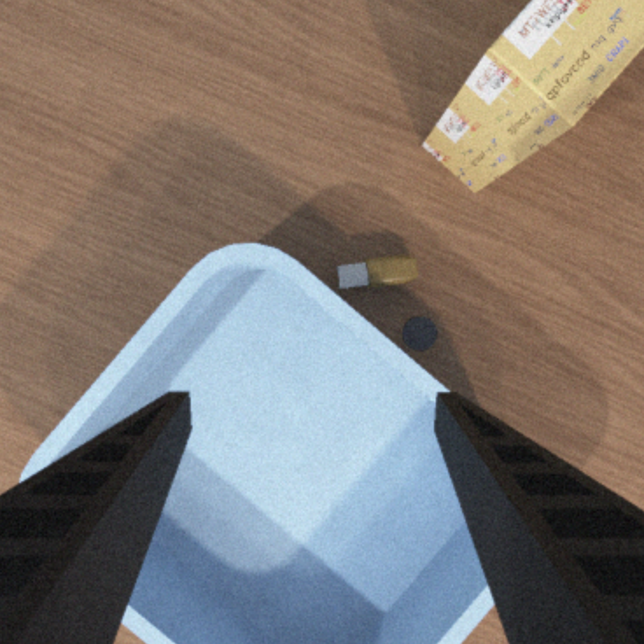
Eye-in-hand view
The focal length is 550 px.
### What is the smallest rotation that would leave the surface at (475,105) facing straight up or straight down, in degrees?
90

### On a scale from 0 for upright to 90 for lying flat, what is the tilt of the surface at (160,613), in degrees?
0

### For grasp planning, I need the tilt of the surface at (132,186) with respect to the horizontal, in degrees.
0

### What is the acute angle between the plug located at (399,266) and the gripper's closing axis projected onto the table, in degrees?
8

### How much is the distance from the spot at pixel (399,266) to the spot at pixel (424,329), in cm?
3.8

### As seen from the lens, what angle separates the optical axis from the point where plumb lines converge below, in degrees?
2

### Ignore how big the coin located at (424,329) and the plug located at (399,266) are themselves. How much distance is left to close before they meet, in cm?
1.9

